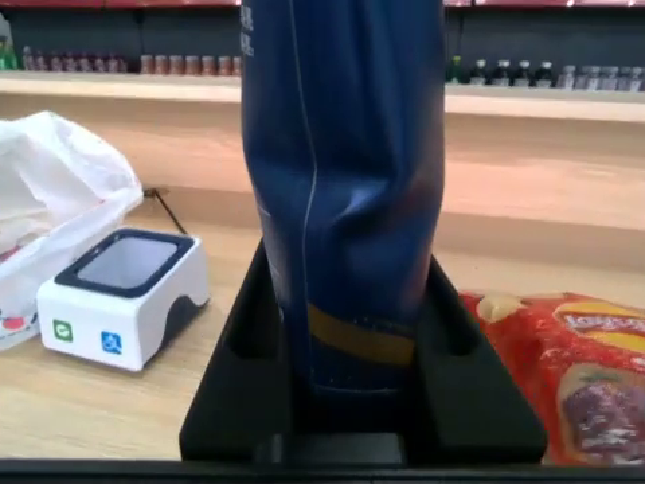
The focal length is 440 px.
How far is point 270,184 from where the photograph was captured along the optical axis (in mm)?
65

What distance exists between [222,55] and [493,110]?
1827 mm

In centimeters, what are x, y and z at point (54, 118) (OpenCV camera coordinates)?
(-29.4, -13.5, 46.9)

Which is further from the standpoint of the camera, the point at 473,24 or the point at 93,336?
the point at 473,24

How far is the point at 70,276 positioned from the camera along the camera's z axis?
34.2 centimetres

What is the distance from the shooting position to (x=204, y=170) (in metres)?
0.715

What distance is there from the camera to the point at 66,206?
0.520m

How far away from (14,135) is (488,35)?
1.797m

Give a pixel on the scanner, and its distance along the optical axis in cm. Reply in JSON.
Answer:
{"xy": [126, 296], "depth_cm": 31.9}

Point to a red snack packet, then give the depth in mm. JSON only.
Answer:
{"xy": [605, 370], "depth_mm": 253}

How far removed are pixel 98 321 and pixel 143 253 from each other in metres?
0.074

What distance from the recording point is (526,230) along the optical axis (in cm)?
59.5

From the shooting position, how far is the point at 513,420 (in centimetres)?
6.8

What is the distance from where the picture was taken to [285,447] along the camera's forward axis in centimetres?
6.3

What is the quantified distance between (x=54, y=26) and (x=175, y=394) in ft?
7.874

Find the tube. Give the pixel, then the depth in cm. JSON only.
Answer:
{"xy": [340, 188], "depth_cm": 6.1}

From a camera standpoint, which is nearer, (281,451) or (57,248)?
(281,451)

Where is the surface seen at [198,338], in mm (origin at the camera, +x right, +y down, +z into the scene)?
(-107, 83, 372)

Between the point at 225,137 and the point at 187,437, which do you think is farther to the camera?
the point at 225,137

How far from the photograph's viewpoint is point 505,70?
5.804 feet
